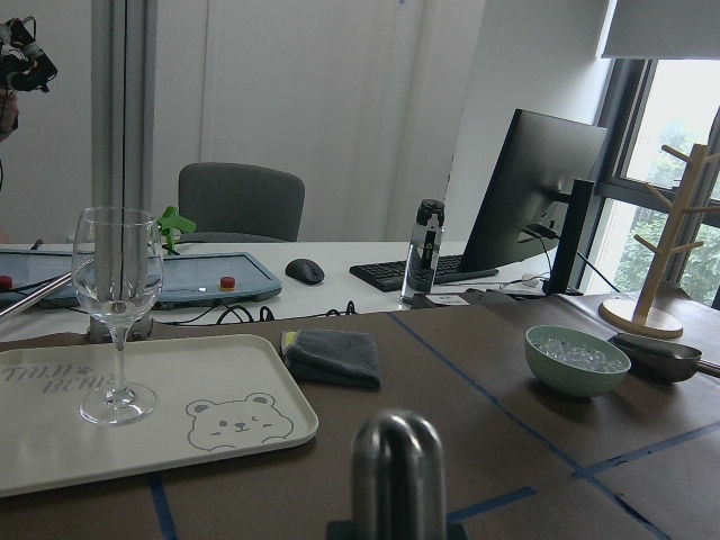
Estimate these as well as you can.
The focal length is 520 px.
> Which is further into the scene, the spot at (533, 385) or the spot at (232, 207)?
the spot at (232, 207)
> Which is further into the scene, the spot at (408, 153) or the spot at (659, 494)?
the spot at (408, 153)
> Which is further into the scene, the spot at (178, 293) or the spot at (624, 437)?
the spot at (178, 293)
> Say the depth of the spot at (381, 282).
roughly 124.9 cm
> distance from the spot at (624, 437) to the spot at (232, 207)?
roughly 154.8 cm
